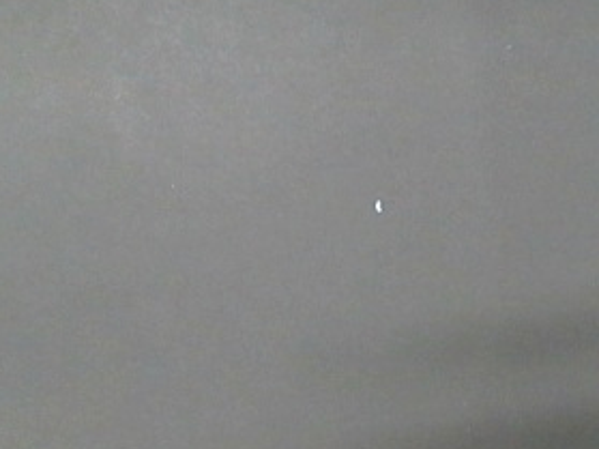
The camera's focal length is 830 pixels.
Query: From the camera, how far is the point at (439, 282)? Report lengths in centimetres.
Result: 52.2 cm
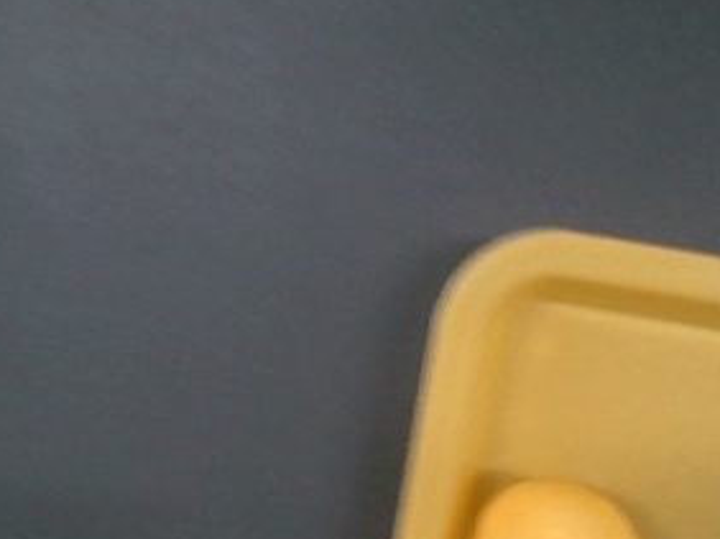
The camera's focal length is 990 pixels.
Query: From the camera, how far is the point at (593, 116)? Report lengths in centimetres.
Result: 34.1 cm
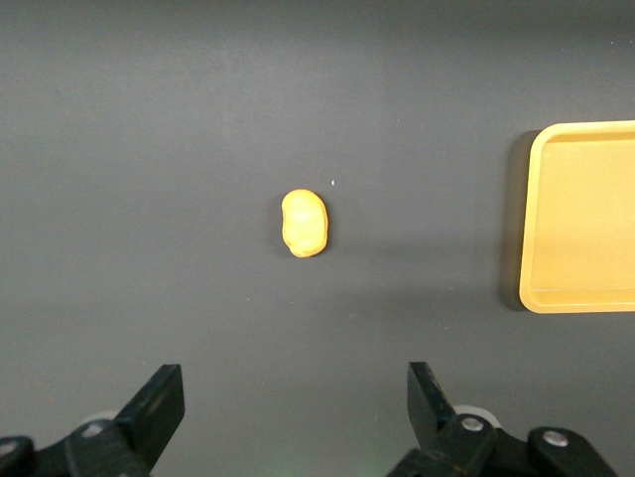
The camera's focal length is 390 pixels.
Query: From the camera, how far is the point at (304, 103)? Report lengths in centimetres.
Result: 52.6 cm
